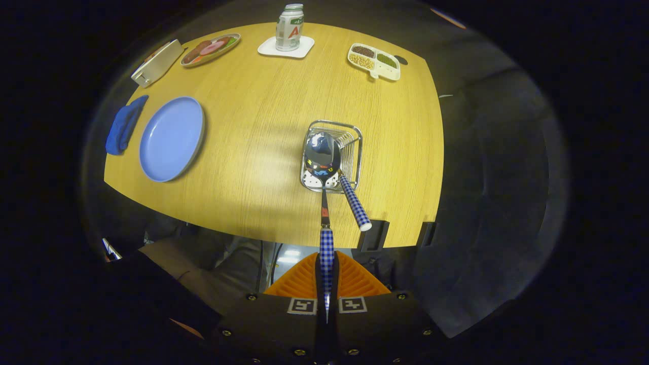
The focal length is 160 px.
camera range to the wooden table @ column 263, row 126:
260 millimeters.
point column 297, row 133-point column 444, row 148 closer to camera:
Point column 297, row 133.
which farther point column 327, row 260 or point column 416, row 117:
Point column 416, row 117.
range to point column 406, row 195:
330 millimeters.
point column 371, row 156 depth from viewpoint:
307 millimeters.
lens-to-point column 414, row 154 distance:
335 millimeters.
